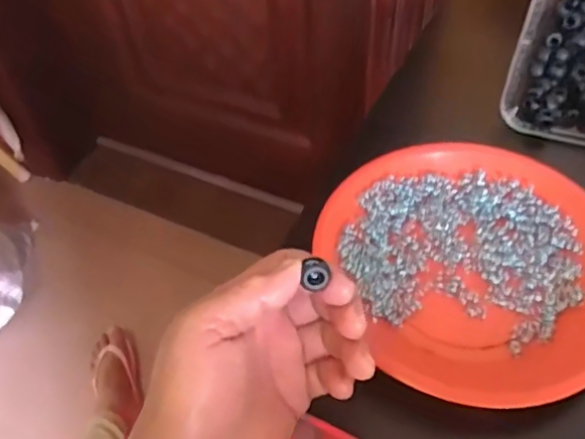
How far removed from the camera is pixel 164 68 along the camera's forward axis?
1186 mm

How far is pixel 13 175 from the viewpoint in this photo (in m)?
1.484

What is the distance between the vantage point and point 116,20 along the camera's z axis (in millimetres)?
1108

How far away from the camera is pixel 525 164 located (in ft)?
1.334

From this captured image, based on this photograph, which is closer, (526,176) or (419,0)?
(526,176)

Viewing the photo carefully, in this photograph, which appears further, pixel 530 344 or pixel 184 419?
pixel 530 344

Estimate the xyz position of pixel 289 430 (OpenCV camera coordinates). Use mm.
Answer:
(-1, 103, 273)

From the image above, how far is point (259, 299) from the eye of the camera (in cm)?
24.4

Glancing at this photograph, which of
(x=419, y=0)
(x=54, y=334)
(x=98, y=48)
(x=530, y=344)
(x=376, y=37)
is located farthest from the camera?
(x=54, y=334)

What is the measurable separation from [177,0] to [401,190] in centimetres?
75.5

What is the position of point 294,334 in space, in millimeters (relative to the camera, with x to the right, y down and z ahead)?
(1, 58, 284)

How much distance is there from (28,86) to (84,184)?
0.335 metres

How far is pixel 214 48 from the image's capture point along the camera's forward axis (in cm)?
113.7

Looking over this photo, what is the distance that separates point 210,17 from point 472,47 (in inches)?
22.47

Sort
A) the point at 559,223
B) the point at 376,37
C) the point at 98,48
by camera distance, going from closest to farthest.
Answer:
1. the point at 559,223
2. the point at 376,37
3. the point at 98,48

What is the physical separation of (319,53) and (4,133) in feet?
2.479

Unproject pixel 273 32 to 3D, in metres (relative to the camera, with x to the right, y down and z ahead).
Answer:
(-0.035, -0.345, 1.035)

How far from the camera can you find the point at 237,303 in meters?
0.243

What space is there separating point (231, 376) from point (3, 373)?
1256 millimetres

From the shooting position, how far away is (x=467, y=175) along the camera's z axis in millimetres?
417

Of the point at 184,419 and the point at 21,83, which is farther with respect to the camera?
the point at 21,83

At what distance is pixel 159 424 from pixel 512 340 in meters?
0.227

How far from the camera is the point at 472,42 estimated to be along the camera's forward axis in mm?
646
